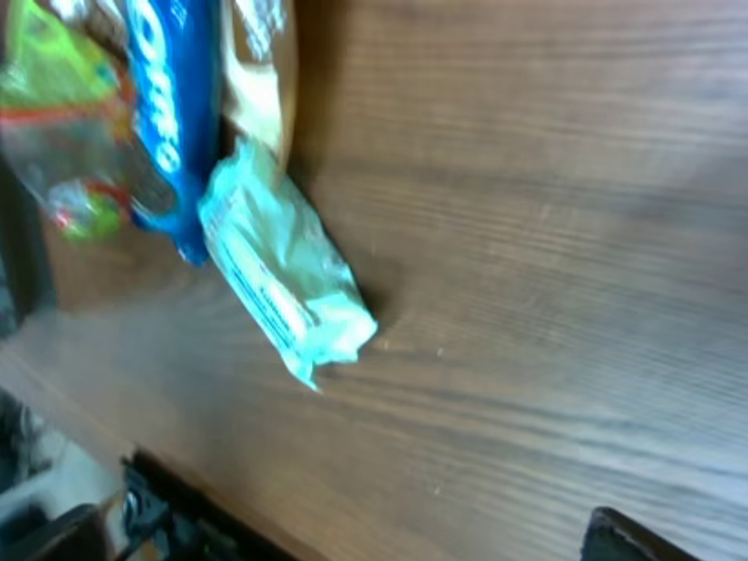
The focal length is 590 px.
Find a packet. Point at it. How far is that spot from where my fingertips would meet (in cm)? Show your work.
Where the fingertips would meet: pixel (340, 540), depth ≈ 9.5 cm
Packet: pixel (284, 269), depth ≈ 29.1 cm
Forward = object depth − fingertip depth = 29.1 − 9.5 = 19.6 cm
Right of the fingertips ≈ -2.8 cm
Down from the fingertips ≈ -6.2 cm
Straight-line distance = √(forward² + right² + down²) = √(19.6² + (-2.8)² + (-6.2)²) = 20.7 cm
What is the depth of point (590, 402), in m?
0.246
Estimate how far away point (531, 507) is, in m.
0.283
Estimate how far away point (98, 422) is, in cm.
60.9
